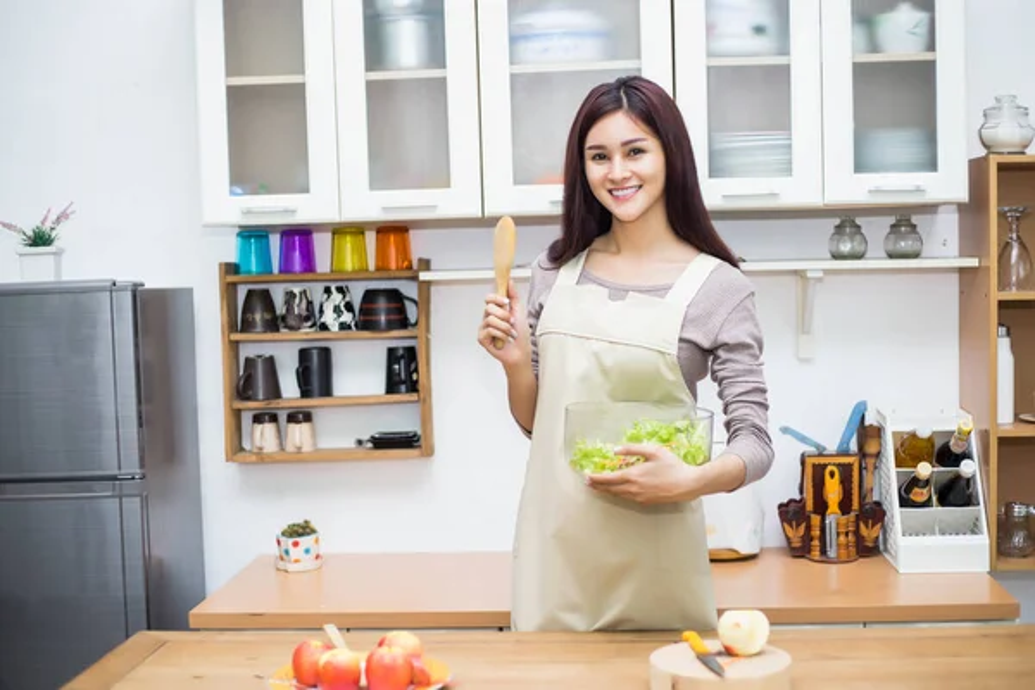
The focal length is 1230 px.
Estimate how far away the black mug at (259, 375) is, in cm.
304.7
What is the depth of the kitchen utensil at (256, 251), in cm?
302.3
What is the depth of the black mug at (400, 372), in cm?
305.3
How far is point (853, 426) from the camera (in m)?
2.900
